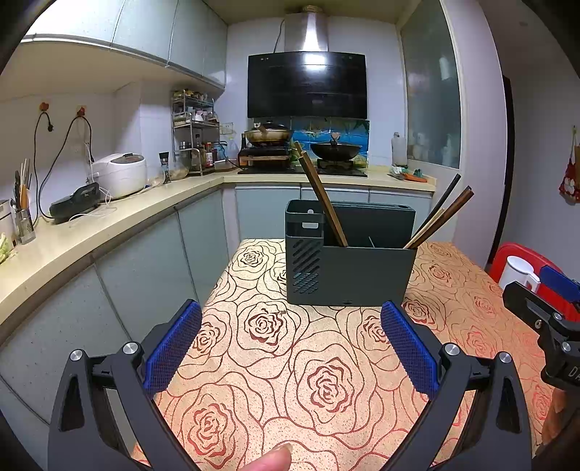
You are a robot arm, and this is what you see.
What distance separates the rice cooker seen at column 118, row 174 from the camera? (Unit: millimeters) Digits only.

748

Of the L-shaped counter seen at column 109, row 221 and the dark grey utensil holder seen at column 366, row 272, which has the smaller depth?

dark grey utensil holder

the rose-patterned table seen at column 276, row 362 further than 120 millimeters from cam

yes

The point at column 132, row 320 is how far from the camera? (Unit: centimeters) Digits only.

54.1

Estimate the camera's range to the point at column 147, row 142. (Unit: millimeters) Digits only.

985

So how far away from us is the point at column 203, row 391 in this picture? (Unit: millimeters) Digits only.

212

